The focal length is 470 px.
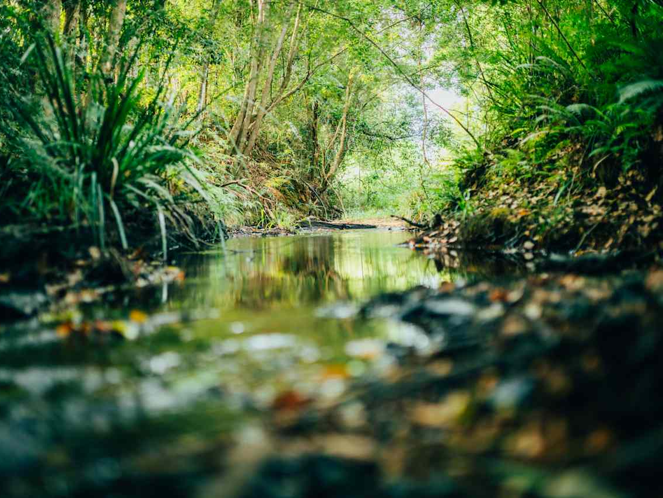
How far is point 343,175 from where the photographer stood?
52.2 feet

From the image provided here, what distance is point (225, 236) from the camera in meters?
6.24

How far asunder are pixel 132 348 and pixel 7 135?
2.46 meters

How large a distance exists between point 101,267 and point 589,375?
2.35 metres

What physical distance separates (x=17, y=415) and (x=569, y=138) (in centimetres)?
444

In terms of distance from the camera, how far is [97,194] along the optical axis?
2612mm

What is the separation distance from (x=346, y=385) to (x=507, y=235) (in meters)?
3.33

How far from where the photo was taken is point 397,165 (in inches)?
676

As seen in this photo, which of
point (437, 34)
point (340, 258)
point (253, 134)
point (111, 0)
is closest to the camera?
point (340, 258)

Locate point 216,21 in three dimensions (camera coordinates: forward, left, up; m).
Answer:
(7.62, 1.91, 3.75)

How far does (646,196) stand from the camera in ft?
10.4

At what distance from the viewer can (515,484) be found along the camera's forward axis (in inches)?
26.4

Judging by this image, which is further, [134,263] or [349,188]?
[349,188]

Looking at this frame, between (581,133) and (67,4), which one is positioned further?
(67,4)

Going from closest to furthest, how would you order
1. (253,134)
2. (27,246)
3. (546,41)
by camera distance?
(27,246), (546,41), (253,134)

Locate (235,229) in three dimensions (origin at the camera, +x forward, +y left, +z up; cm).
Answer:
(759, 157, 33)

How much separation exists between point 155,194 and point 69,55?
3.20 metres

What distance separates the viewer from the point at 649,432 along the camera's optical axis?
696 mm

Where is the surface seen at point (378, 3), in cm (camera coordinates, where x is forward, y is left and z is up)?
(955, -96, 501)

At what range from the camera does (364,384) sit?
3.59ft

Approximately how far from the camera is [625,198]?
131 inches

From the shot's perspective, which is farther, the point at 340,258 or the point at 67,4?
the point at 67,4

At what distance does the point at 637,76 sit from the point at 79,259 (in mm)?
3674
